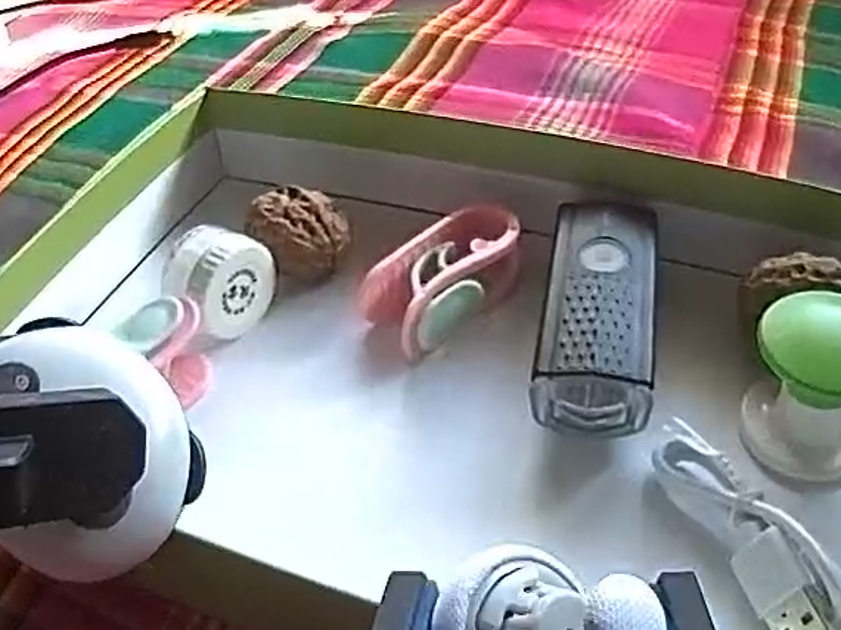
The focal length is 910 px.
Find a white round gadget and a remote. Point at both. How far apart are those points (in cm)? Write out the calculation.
White round gadget: pixel (223, 270), depth: about 21.7 cm
Remote: pixel (592, 371), depth: about 19.5 cm
Offset across the image: about 9.3 cm
Depth offset = 21.7 - 19.5 = 2.2 cm
Straight-line distance = sqrt(offset across the image^2 + depth offset^2) = sqrt(9.3^2 + 2.2^2) = 9.6 cm
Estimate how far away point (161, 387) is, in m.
0.140
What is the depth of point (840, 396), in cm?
18.2
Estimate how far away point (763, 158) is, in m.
0.301
